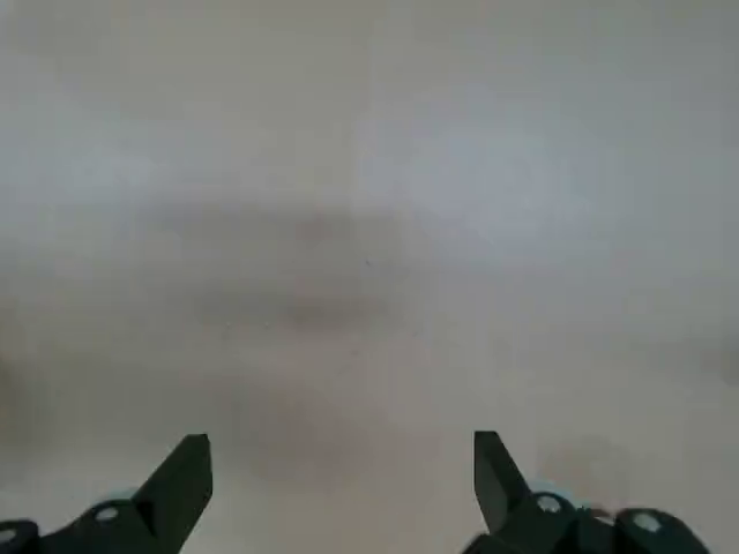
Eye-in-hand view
(1) From the camera's point of view, is the point at (549, 376) more than 200 millimeters away?
Solution: yes
(2) depth check: the point at (521, 67) vs the point at (56, 268), which is farther
Answer in a sentence.
Solution: The point at (56, 268) is the farther one.
(3) Measure the straight-line distance from the point at (457, 486) to the point at (521, 67). Tell me briefly.
Solution: Around 446 millimeters, point to point.
(4) How far apart are the point at (56, 268) and the point at (573, 290) in real space, point to point? Tell me briefly.
Solution: 561 millimeters or so.
(5) How far is the point at (549, 376) to the point at (460, 259)? Answer in a sentence.
Solution: It's about 159 millimeters.
